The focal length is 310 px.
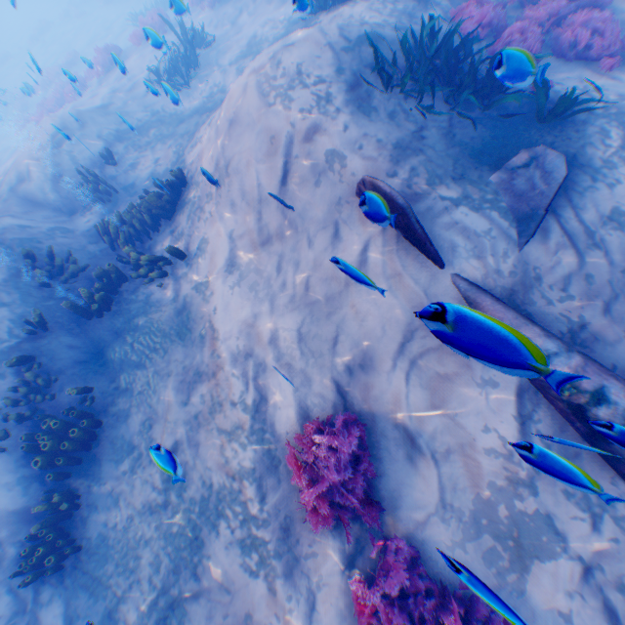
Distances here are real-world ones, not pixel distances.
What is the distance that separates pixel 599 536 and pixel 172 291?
319 inches

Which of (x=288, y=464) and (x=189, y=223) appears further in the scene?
(x=189, y=223)

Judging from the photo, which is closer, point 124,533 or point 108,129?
point 124,533

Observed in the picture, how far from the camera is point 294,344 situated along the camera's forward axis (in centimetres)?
531

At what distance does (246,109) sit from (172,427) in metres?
6.35

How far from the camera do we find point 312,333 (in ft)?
17.2

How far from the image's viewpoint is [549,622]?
3.78m

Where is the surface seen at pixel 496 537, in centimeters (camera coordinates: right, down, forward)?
(241, 295, 410)

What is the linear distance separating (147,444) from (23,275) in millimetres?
4851

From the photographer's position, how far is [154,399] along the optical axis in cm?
602

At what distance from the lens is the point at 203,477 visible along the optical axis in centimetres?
527

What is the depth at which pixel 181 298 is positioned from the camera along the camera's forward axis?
6.80m

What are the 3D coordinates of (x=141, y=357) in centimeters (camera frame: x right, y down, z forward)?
(-357, 95, 651)

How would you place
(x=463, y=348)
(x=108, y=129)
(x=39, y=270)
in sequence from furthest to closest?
(x=108, y=129) → (x=39, y=270) → (x=463, y=348)

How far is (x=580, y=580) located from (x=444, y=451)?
2012mm

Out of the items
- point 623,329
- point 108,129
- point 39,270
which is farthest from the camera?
point 108,129

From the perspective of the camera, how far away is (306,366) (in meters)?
5.14

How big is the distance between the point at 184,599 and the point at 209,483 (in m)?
1.68

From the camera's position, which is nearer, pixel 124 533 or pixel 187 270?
pixel 124 533

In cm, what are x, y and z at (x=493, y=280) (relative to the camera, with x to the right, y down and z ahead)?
(278, -49, 479)

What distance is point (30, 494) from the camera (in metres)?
5.91

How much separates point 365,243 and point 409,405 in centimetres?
266

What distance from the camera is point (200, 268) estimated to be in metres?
6.80
